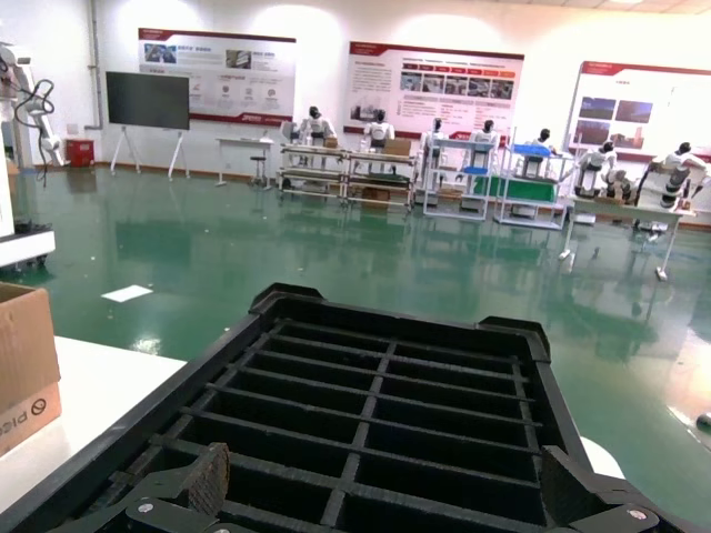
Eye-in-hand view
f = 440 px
<question>How far back from the lens is the box at pixel (28, 355) in metres?</question>
<answer>Around 0.47 meters</answer>
<question>Could you estimate how much farther pixel (237, 44) is from the camera than pixel (617, 247) in metres?</question>
<answer>Around 1.14 meters</answer>
<question>What depth does the camera see pixel (183, 207) at in metres?</question>
<answer>Around 5.11 meters</answer>
